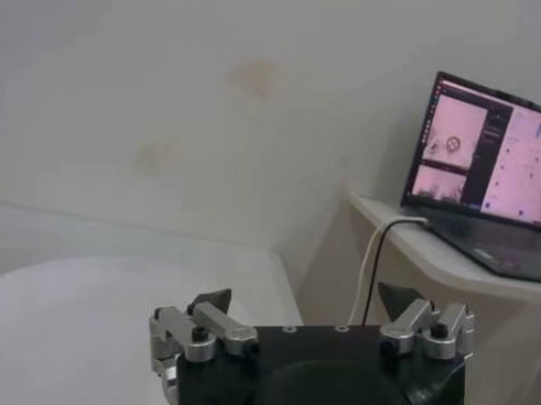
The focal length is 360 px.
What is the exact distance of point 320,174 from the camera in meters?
0.725

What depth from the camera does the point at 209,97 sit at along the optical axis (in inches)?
25.96

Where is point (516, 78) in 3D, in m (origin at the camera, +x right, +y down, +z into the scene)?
(0.508, -0.256, 0.721)

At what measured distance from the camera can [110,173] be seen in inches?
26.42

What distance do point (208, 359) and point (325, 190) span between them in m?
0.611

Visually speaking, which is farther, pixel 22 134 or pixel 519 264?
pixel 22 134

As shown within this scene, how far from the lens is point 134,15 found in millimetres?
620

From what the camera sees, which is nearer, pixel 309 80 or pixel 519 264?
pixel 519 264

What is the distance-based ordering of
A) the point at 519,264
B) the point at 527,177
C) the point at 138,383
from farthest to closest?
1. the point at 527,177
2. the point at 519,264
3. the point at 138,383

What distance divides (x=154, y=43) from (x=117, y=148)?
7.55 inches

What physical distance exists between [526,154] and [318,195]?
1.363 ft

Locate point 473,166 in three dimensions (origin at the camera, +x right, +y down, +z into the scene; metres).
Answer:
(0.387, -0.068, 0.670)

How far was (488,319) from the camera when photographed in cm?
83.1

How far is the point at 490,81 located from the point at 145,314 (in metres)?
0.760

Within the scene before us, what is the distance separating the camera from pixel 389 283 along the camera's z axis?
0.778m

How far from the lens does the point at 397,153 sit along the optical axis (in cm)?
73.6

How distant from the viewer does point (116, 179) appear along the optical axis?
675 millimetres
